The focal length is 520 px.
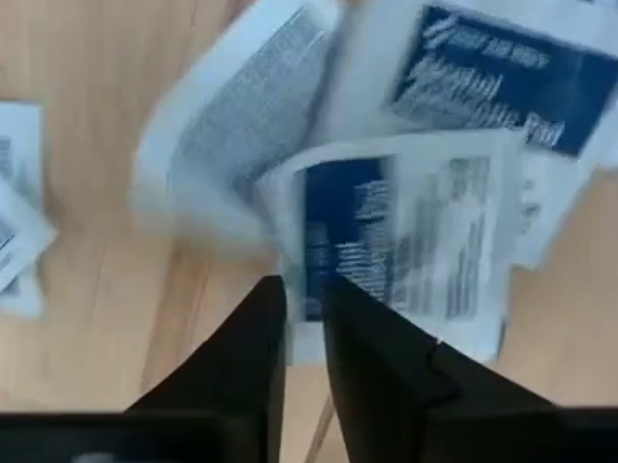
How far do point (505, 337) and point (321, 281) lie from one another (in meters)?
0.043

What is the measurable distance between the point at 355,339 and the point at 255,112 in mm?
49

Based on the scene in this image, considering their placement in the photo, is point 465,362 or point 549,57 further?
point 549,57

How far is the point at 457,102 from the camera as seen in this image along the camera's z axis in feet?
0.332

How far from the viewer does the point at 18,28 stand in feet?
0.344

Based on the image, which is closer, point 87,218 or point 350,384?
point 350,384

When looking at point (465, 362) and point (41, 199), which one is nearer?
point (465, 362)

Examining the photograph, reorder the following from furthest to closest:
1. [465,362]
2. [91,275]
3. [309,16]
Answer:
[91,275] → [309,16] → [465,362]

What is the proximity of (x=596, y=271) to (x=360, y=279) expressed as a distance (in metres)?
0.049

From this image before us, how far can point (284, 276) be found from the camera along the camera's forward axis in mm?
111

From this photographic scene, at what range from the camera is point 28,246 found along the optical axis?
0.114 m

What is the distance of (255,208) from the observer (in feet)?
0.361

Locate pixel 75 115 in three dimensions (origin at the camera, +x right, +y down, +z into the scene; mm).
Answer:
(-51, -25, 109)

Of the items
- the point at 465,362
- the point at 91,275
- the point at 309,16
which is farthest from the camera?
the point at 91,275

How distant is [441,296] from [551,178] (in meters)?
0.031

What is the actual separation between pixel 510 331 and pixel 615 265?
0.025 metres

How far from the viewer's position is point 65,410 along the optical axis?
13.0 centimetres

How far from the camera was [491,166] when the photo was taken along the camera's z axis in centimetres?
10.4

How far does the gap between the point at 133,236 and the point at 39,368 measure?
0.147ft

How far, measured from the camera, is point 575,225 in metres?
0.112

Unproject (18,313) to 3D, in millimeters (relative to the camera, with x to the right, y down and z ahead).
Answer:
(-70, 20, 122)

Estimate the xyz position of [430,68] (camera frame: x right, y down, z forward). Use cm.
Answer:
(2.2, -3.0, 10.0)

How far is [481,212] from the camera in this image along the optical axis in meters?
0.107
